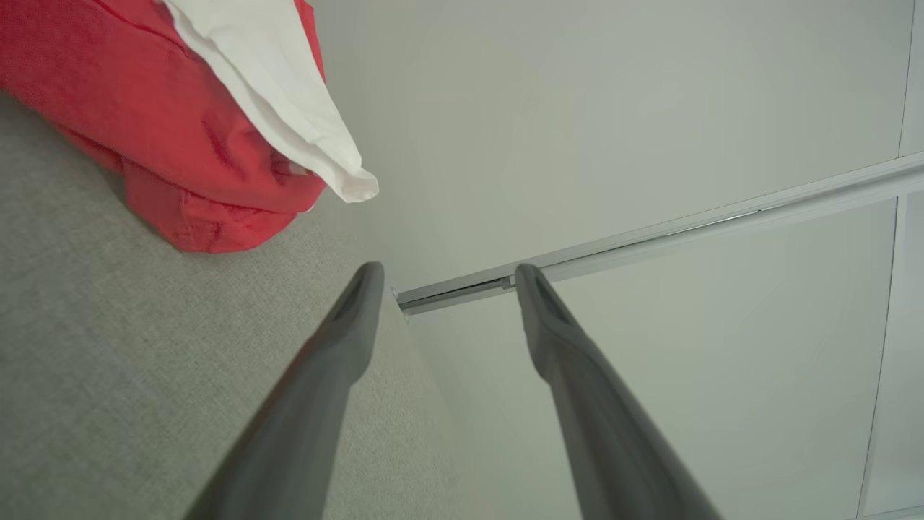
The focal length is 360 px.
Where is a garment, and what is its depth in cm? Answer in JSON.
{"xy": [101, 67], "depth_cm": 12.3}
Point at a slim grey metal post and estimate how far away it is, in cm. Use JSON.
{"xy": [633, 481], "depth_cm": 5.3}
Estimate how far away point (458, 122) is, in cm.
63.6
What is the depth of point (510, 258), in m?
0.741
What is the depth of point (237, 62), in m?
0.155
